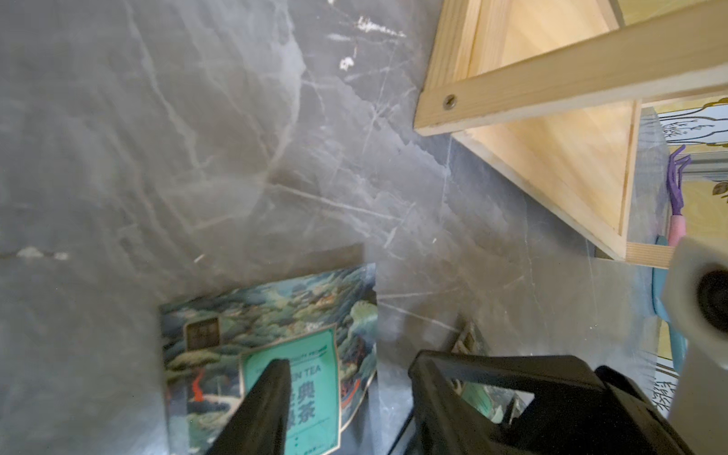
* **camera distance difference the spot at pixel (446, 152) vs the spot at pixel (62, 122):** 99 mm
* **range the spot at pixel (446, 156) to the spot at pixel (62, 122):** 159 mm
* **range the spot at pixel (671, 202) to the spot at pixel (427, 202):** 676 mm
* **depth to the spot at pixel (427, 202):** 164 mm
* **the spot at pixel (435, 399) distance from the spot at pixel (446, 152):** 124 mm
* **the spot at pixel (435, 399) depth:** 80 mm
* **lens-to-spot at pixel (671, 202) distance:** 588 mm
